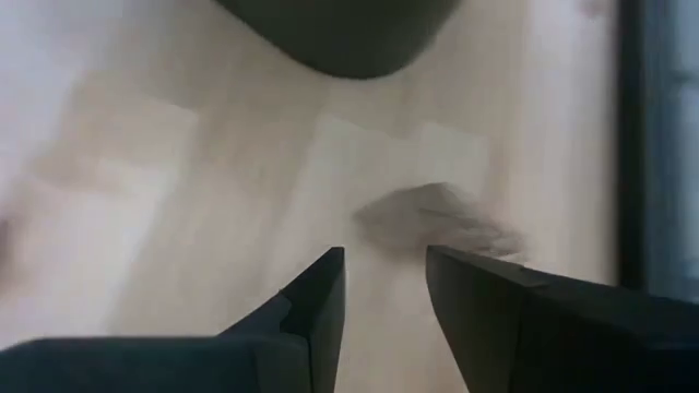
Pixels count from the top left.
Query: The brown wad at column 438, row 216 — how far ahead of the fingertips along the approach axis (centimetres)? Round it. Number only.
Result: 3
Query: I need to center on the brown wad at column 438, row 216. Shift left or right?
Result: right
